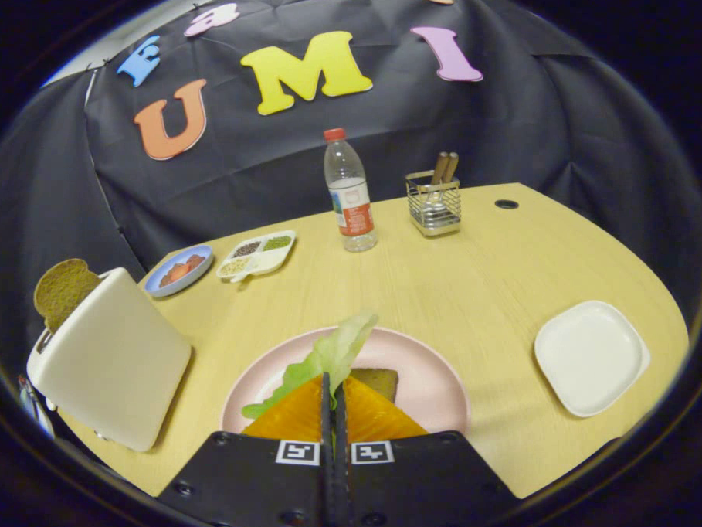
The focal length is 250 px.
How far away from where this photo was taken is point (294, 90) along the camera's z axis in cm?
55.0

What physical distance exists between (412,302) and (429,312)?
30 millimetres

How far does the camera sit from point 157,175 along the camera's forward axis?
62.0cm

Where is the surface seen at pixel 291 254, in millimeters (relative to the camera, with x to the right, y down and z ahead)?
(-114, -20, 470)

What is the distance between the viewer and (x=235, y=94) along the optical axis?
53.1 centimetres

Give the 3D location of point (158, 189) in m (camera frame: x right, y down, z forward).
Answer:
(-0.680, -0.306, 0.646)

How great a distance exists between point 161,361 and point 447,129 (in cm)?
90.1

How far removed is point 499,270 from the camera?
0.31m

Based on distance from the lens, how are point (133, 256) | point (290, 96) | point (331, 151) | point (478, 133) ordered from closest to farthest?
point (331, 151), point (290, 96), point (478, 133), point (133, 256)

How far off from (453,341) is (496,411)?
100 millimetres

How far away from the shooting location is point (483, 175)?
702 mm

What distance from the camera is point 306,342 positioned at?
9.57 inches

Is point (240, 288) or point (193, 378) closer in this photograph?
point (193, 378)

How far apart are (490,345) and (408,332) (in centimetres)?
9.0

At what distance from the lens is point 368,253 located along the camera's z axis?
42.2 cm

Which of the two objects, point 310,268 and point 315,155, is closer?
point 310,268

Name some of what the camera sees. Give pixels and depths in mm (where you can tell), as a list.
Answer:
- divided seasoning dish (256, 256): 462 mm
- brown bread slice (62, 291)
- pale wooden table (459, 291): 293 mm
- small blue dish (179, 271): 471 mm
- wire cutlery holder (433, 202)
- cream toaster (111, 368)

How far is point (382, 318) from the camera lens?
0.914 ft
